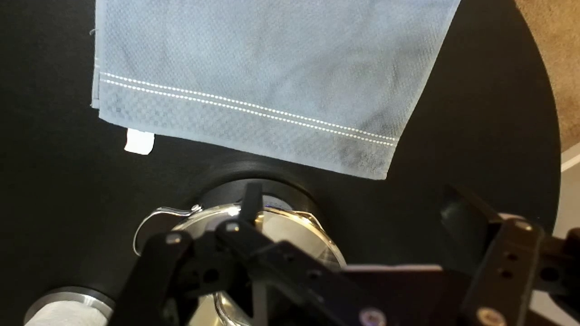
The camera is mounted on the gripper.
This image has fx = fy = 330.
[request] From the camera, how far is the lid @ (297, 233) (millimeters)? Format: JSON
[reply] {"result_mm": 388}
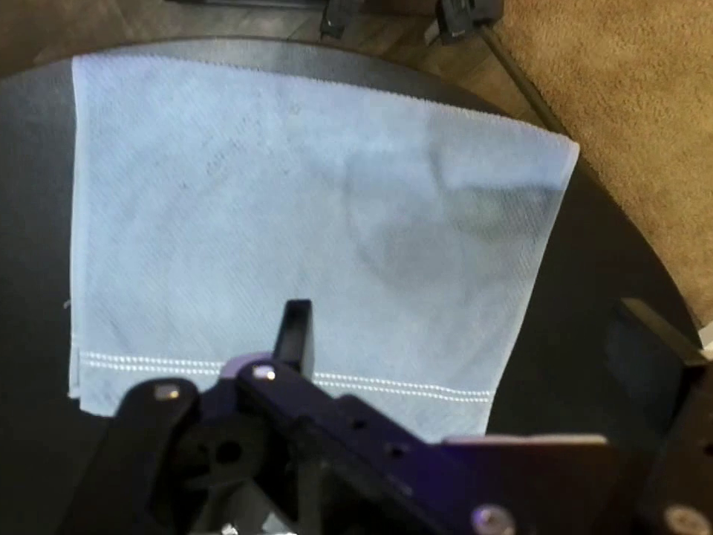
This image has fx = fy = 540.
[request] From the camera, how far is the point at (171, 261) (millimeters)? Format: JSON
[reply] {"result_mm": 497}
